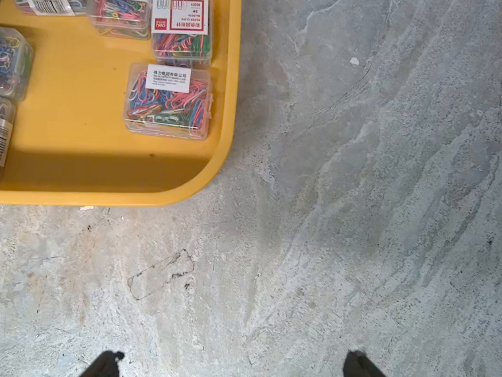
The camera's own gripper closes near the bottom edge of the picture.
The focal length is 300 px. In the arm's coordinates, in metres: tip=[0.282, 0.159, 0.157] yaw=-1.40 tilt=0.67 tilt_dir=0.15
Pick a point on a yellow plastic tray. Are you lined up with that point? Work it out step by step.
Yellow plastic tray: pixel (75, 159)
Spot straight below the gripper: (223, 307)
Error right in the image: about -0.131 m
Error up in the image: about 0.115 m
Image right, in the arm's axes = (cos(yaw), sin(yaw)) = (cos(-1.40), sin(-1.40)) = (0.170, -0.985)
Image up, in the arm's axes = (-sin(yaw), cos(yaw)) = (0.985, 0.170)
Move = error right * image right + error up * image up = -0.131 * (0.170, -0.985) + 0.115 * (0.985, 0.170) = (0.091, 0.149) m
Target = tip + move = (0.282, 0.159) + (0.091, 0.149) = (0.373, 0.308) m
Length of the move = sqrt(0.091^2 + 0.149^2) = 0.175 m
Lined up (within 0.02 m)? 0.175 >= 0.02, so no
